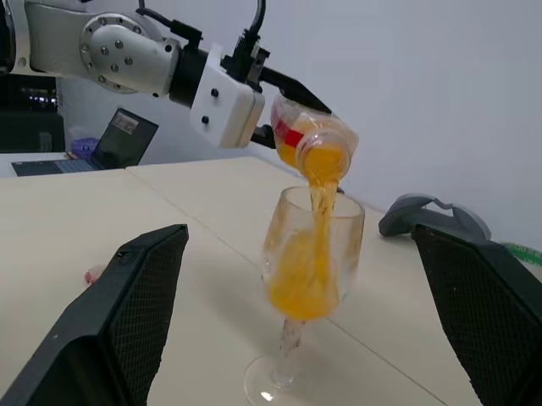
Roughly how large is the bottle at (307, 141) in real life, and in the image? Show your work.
Actual span ≈ 4.9 cm
Edge pixels: (297, 169), (320, 111)
Span in the image = √((320 - 297)² + (169 - 111)²) = 62 px
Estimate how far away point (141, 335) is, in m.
0.068
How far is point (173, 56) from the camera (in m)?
0.244
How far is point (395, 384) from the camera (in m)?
0.299
